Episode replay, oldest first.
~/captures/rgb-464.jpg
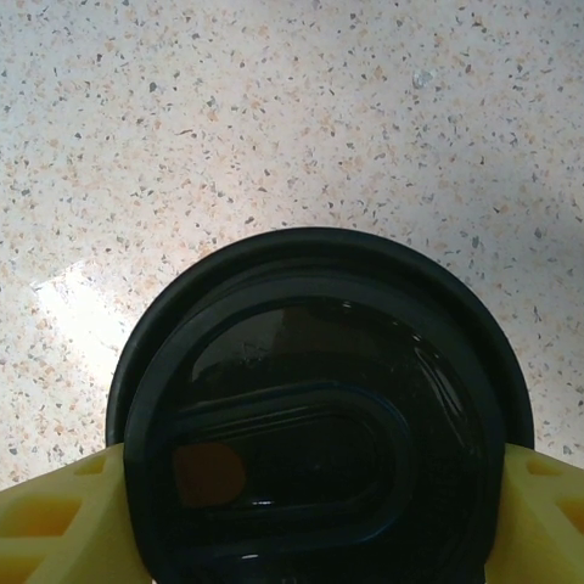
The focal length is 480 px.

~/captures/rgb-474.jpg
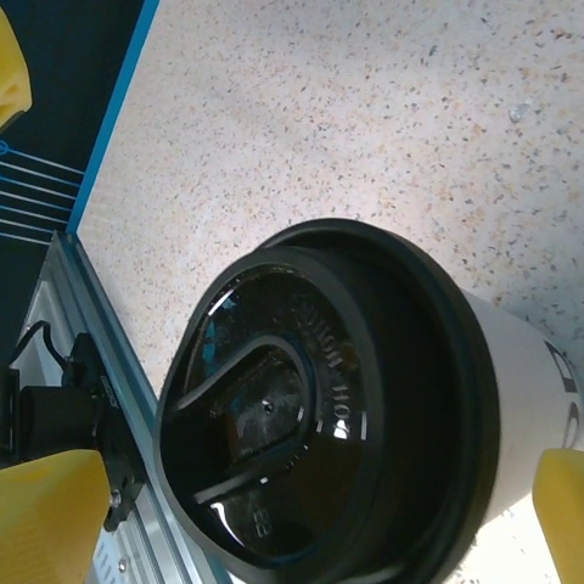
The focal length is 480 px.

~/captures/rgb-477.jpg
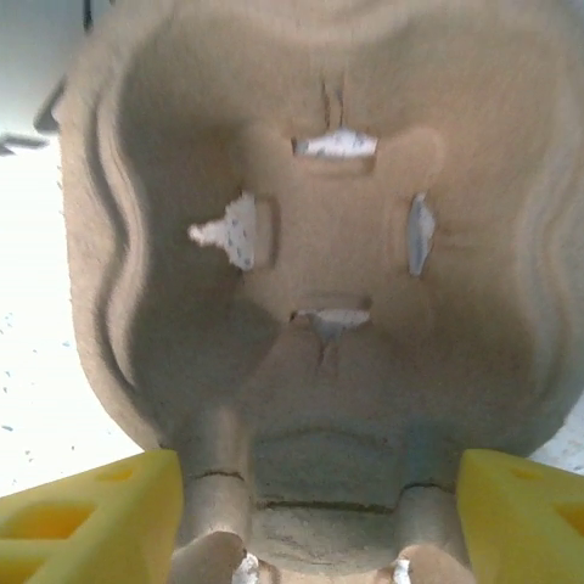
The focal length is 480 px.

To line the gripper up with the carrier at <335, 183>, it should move five millimetres to the right and forty-three millimetres up.
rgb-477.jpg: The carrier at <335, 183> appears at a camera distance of one hundred twenty-eight millimetres.
